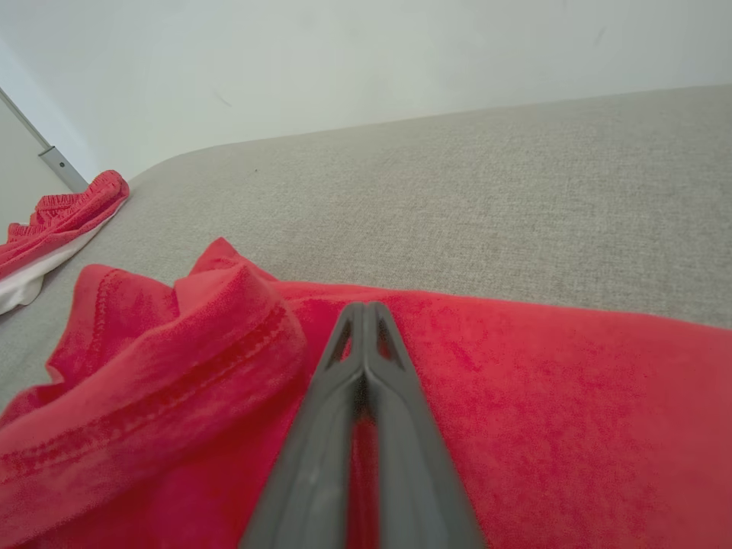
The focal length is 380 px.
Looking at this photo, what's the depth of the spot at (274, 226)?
The depth is 236 mm.
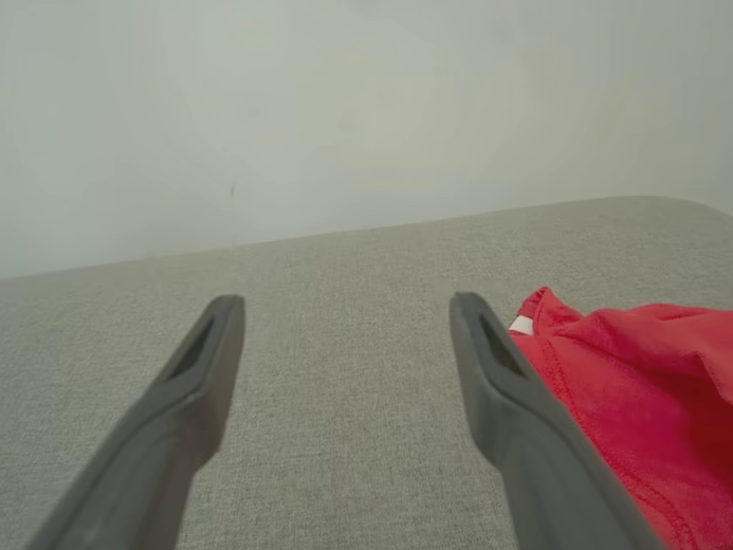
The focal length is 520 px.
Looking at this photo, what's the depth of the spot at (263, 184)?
The depth is 560 mm.
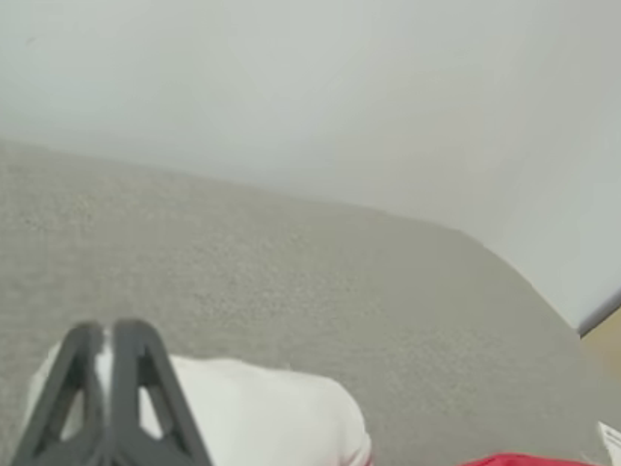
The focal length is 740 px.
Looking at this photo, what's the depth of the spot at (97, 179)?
The depth is 367 mm.
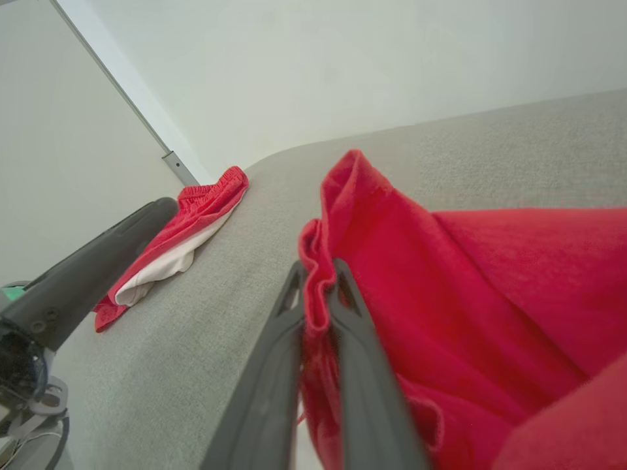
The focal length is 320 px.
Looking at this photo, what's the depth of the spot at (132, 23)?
The depth is 799 mm.
